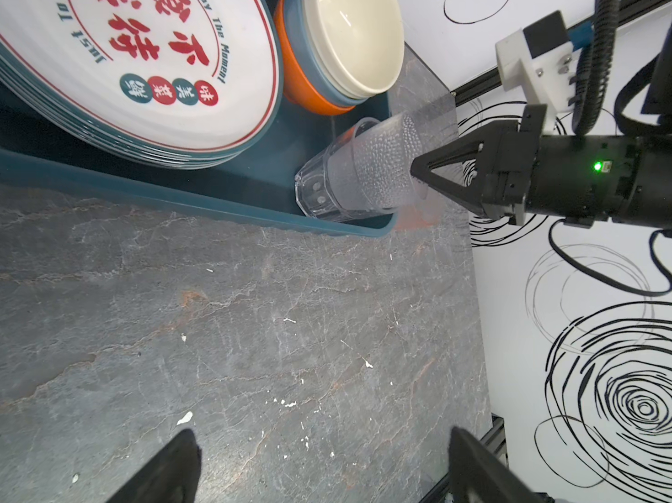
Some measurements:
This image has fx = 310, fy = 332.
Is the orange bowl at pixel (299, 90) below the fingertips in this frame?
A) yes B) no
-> B) no
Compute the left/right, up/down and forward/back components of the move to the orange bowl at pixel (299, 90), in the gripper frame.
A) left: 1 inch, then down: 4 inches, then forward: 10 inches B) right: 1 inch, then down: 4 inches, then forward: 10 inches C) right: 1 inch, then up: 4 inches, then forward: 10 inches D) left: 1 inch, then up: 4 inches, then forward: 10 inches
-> D) left: 1 inch, then up: 4 inches, then forward: 10 inches
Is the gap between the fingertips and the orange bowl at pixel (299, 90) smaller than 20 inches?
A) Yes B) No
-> A) Yes
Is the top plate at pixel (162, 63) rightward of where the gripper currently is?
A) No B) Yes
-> A) No
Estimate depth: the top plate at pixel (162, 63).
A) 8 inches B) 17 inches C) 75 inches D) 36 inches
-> A) 8 inches
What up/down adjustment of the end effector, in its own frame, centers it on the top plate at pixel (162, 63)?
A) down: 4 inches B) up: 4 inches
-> B) up: 4 inches
